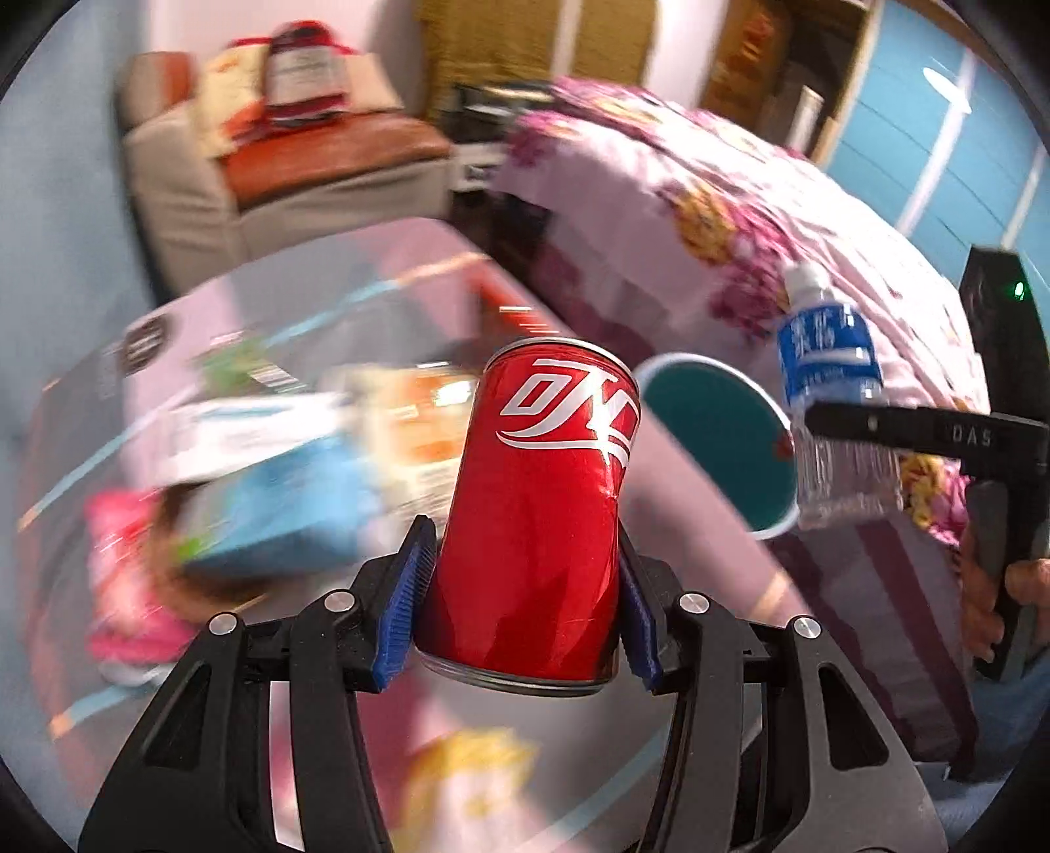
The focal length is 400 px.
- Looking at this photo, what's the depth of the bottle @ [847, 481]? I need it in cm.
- 14.9cm
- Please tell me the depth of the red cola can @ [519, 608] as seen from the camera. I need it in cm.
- 8.2cm
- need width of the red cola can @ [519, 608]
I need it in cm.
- 4.3cm
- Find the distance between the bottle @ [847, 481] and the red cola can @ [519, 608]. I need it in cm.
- 18.0cm
